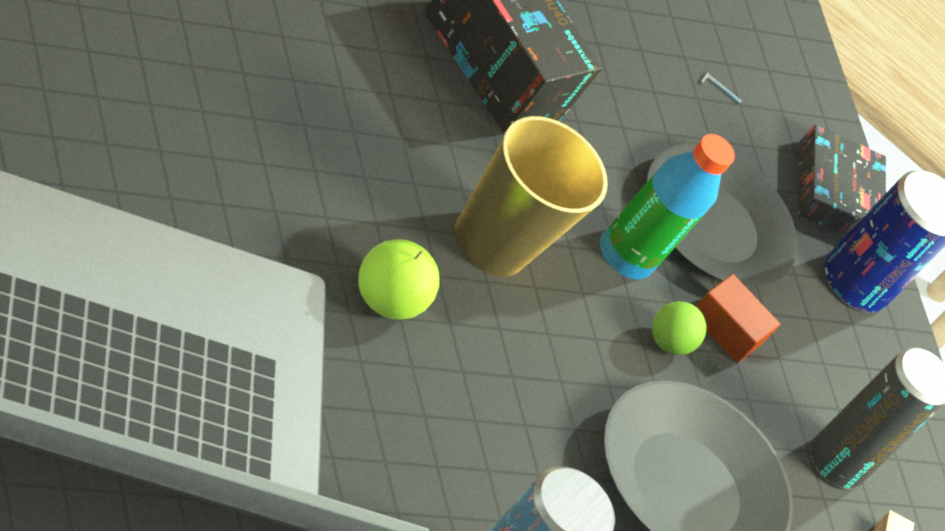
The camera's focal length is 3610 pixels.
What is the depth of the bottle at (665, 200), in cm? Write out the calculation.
Real size ≈ 5.1 cm
Edges: (645, 183), (693, 225)
Apparent size = √((693 - 645)² + (225 - 183)²) = 64 px
Depth = focal length · real size / apparent size = 3610 · 5.1 / 64 = 287.7 cm
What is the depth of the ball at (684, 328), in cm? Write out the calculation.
Real size ≈ 4.2 cm
Edges: (652, 328), (705, 328)
Apparent size = 705 - 652 = 53 px
Depth = focal length · real size / apparent size = 3610 · 4.2 / 53 = 286.1 cm
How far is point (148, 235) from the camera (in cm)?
267.9
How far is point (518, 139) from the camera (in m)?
2.82
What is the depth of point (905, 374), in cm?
280.8
